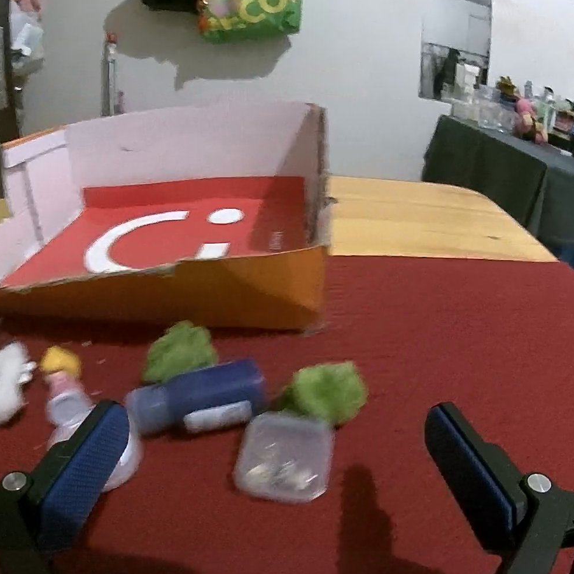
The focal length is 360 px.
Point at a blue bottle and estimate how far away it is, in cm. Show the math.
Position in the image: (217, 396)
Endpoints: (189, 372), (204, 431)
Span in pixels = sqrt((204 - 189)**2 + (431 - 372)**2) = 61 px
Real span ~ 2.6 cm
Depth = focal length * real span / span in pixels = 360 * 2.6 / 61 = 15.3 cm
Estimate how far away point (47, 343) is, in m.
0.197
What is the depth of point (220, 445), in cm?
15.7
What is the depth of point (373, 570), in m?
0.107
